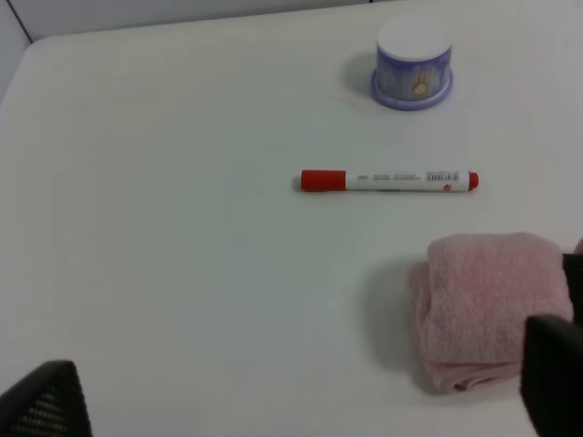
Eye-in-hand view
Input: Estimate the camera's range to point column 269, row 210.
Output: about 455 mm
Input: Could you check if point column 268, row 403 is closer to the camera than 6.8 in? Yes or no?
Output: no
